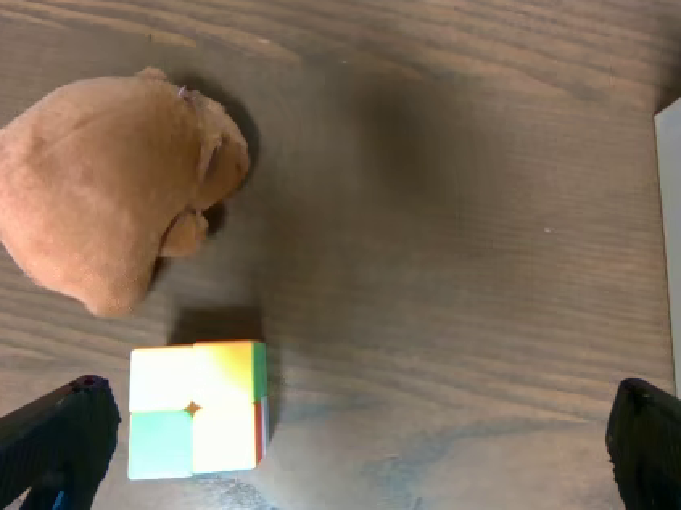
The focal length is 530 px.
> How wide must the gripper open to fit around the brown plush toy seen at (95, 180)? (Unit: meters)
Around 0.099 m.
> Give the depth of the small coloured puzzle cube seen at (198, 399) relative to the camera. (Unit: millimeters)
Around 206 mm.
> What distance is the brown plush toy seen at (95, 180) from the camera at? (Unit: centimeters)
Around 19.5 cm.
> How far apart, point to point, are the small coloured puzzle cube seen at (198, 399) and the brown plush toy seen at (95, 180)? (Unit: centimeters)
Around 9.3 cm.
